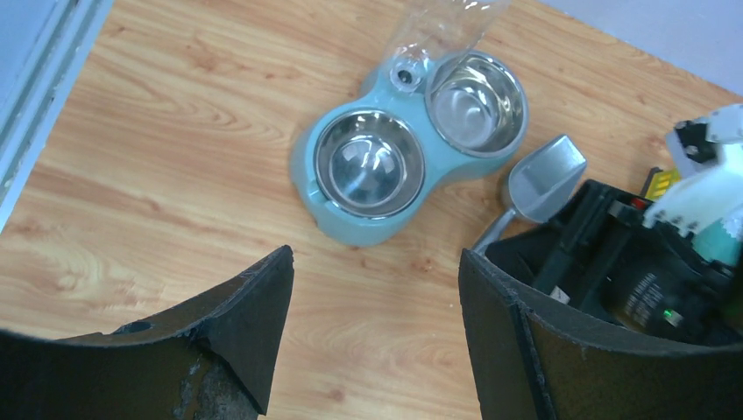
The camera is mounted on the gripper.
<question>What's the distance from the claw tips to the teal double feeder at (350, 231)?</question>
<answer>About 25.1 cm</answer>
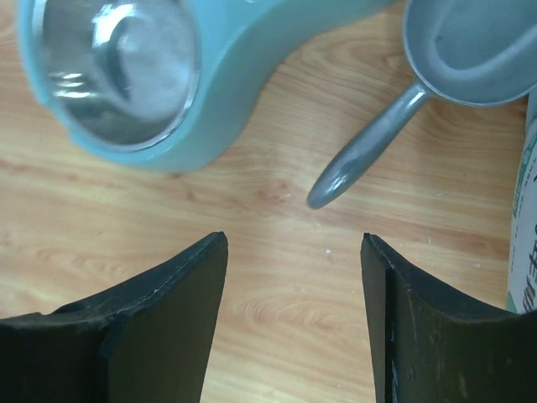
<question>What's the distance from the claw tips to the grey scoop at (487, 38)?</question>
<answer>About 16.6 cm</answer>
